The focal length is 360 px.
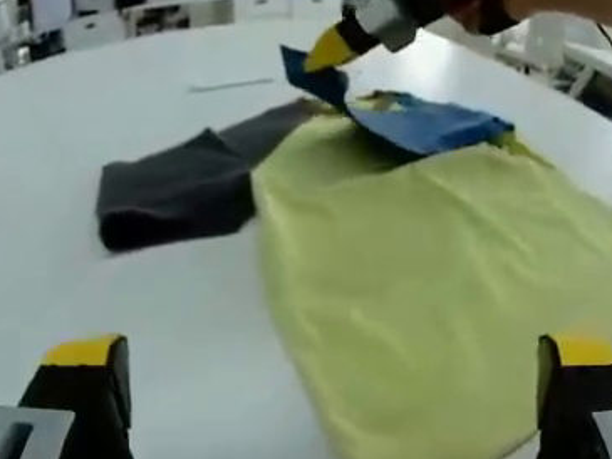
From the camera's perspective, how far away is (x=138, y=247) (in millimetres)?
251

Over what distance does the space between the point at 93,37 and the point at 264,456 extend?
7.781 ft

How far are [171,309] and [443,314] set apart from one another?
17.1 cm

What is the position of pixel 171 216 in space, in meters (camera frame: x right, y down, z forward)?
(-0.102, -0.008, 0.259)

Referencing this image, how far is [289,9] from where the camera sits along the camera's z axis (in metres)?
2.112

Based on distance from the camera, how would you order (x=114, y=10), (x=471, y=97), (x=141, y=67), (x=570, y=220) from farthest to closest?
(x=114, y=10)
(x=141, y=67)
(x=471, y=97)
(x=570, y=220)

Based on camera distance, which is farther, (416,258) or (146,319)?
(416,258)

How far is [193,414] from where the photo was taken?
162 mm

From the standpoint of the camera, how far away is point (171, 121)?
41.5cm

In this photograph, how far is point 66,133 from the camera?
1.317ft

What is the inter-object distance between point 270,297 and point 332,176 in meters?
0.139

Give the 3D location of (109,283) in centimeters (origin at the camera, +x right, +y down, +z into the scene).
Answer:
(-13.8, 4.1, 22.3)

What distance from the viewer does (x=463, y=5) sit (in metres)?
0.198

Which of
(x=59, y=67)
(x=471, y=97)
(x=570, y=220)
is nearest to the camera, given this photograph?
(x=570, y=220)

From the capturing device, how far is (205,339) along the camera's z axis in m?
0.198

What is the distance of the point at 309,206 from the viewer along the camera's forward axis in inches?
11.21

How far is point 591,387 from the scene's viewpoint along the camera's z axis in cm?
6.1

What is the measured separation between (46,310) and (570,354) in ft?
0.938

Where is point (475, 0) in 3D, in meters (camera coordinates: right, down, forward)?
(0.118, -0.159, 0.192)

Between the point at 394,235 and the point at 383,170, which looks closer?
the point at 394,235

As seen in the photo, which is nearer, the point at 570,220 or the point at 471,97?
the point at 570,220

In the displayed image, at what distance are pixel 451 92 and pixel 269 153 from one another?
1.170 feet

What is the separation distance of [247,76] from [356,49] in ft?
1.173
